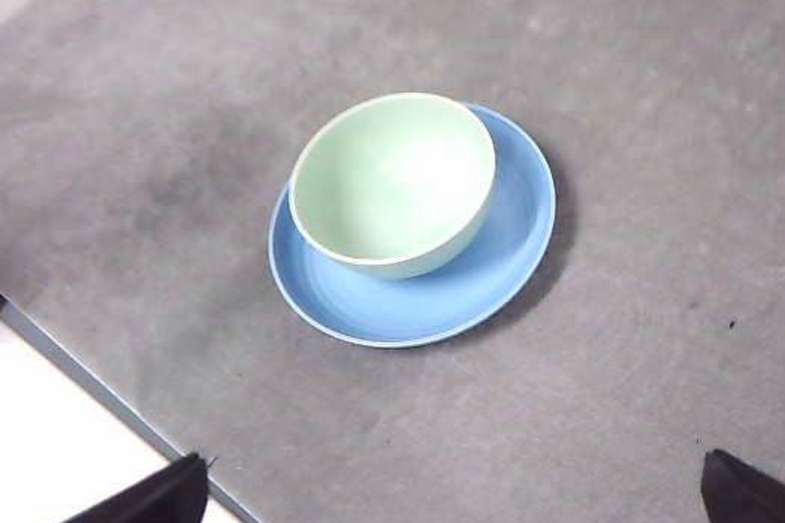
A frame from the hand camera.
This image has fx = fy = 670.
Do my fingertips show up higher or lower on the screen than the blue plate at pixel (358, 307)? Lower.
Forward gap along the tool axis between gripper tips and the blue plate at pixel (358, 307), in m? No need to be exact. 0.32 metres.
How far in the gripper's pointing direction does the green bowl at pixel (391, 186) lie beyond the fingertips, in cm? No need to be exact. 37 centimetres.
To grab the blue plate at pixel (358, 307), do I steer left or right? Left.
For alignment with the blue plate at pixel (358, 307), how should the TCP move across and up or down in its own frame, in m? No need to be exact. Left: 0.06 metres and down: 0.09 metres.
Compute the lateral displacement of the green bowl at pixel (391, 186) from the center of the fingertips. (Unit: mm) Left: 45 millimetres.
